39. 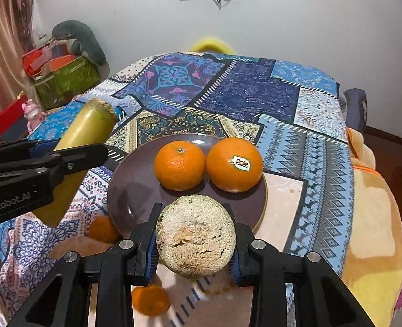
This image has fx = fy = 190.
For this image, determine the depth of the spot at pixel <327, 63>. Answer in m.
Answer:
Around 0.934 metres.
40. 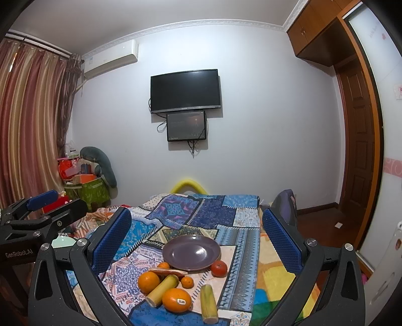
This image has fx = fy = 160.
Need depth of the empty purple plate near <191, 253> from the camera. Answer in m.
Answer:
Around 0.471 metres.
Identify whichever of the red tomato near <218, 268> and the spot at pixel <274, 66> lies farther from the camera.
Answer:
The spot at pixel <274, 66>.
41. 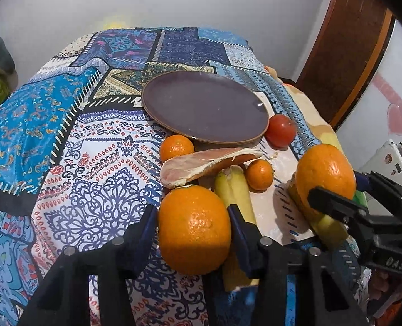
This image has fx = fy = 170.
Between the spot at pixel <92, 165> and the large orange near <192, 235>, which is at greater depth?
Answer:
The spot at pixel <92, 165>.
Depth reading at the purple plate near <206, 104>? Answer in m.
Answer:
Around 0.255 metres.
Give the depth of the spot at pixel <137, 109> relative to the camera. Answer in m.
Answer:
Around 0.218 metres.
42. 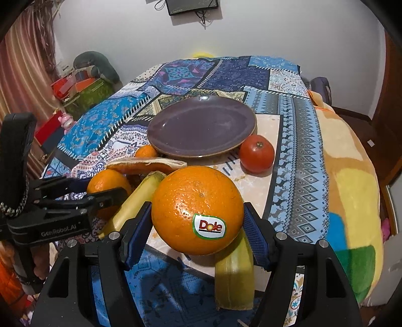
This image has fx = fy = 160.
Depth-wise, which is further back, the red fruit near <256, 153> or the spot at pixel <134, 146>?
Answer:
The spot at pixel <134, 146>.
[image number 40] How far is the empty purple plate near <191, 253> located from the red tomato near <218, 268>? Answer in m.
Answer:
Around 0.133 metres.
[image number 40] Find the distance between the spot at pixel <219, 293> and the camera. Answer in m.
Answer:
Around 0.298 metres.
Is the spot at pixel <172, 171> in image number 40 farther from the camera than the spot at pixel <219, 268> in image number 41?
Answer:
Yes.
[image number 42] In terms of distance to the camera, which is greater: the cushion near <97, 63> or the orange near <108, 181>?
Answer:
The cushion.
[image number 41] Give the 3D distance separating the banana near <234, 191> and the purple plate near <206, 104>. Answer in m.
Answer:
Around 0.161 metres.
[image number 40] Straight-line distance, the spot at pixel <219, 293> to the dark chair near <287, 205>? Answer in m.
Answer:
Around 1.358 metres.
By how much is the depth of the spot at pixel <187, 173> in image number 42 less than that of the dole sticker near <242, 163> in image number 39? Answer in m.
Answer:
0.090 metres.
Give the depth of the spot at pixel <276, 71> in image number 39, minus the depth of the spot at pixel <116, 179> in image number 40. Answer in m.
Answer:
-1.300 metres.
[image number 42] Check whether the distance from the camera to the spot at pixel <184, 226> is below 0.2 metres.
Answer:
Yes.
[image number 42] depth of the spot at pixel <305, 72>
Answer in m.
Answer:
Around 0.948 metres.
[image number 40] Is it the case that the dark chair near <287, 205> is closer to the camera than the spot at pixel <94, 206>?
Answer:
No.
